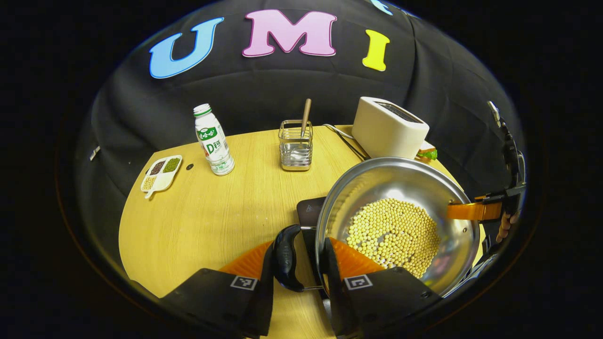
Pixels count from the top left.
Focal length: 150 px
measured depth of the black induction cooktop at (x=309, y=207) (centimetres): 22.5
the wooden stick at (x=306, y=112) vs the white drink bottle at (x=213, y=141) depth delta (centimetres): 6.3
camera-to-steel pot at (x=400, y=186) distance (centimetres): 22.2
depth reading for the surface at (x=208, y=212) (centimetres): 27.1
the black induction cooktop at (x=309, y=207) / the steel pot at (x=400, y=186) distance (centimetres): 16.6
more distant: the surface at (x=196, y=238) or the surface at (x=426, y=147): surface at (x=426, y=147)
